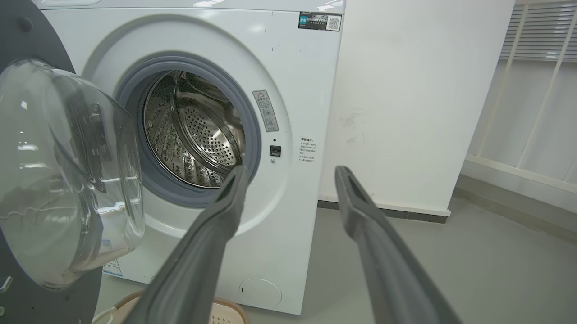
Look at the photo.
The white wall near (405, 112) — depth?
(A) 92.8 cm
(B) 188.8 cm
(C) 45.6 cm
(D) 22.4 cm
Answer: (A)
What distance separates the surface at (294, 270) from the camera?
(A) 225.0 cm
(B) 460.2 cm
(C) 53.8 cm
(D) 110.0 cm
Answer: (C)
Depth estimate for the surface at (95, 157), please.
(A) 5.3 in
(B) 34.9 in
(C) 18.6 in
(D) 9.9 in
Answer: (D)
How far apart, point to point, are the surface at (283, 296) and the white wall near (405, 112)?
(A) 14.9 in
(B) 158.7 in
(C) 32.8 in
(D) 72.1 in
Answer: (C)
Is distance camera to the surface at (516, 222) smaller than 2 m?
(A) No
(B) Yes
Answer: (B)
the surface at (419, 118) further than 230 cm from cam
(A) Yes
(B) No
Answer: (B)
